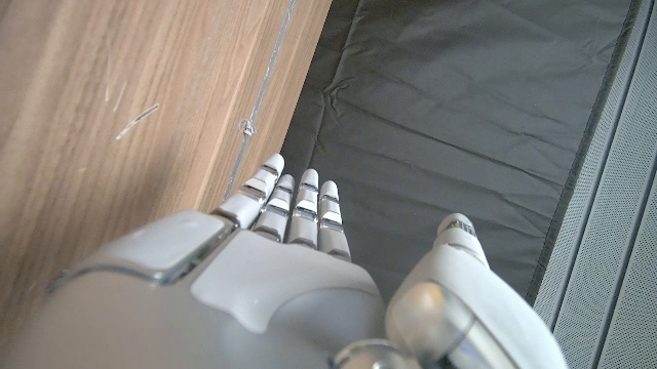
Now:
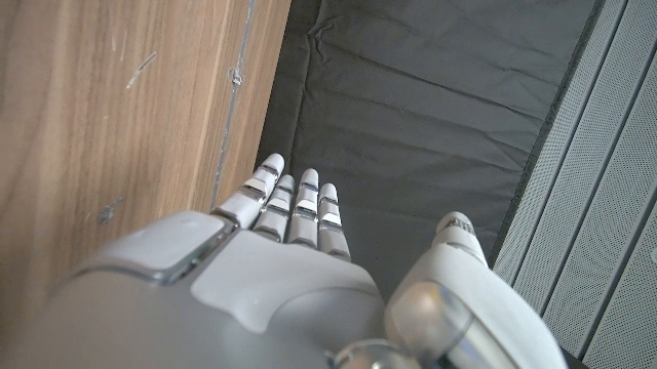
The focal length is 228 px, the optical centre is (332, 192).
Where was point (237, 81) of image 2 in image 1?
[248, 132]
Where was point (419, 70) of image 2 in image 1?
[431, 129]
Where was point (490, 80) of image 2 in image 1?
[503, 143]
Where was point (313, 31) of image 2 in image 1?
[329, 89]
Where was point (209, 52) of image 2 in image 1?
[221, 105]
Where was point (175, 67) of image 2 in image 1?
[179, 118]
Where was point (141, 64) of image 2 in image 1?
[138, 114]
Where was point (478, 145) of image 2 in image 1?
[495, 206]
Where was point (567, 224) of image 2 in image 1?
[598, 299]
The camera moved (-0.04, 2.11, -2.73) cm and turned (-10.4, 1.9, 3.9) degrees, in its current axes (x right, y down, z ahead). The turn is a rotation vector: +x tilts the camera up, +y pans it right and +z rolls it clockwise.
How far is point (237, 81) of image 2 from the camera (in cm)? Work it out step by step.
Match in image 1: (248, 132)
Lens distortion: small, but non-square pixels can throw off triangulation
Estimated depth ~ 35.4 cm
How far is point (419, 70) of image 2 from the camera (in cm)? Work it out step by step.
Match in image 1: (431, 129)
Lens distortion: small, but non-square pixels can throw off triangulation
Estimated depth ~ 64.6 cm
